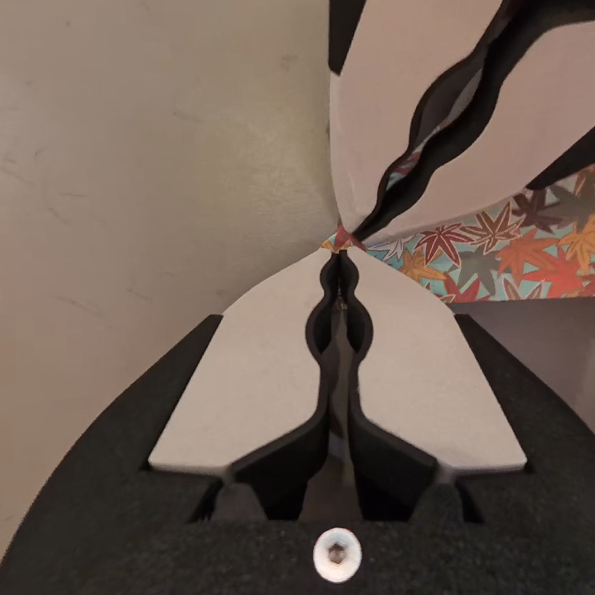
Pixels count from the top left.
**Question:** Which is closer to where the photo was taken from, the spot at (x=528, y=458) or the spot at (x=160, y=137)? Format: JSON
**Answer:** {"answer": "spot at (x=528, y=458)"}

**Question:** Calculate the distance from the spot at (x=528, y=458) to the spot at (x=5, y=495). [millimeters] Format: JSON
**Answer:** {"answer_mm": 162}

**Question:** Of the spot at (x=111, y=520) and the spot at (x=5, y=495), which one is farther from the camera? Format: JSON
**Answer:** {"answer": "spot at (x=5, y=495)"}

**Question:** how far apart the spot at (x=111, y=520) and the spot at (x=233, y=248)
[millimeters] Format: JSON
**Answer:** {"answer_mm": 100}

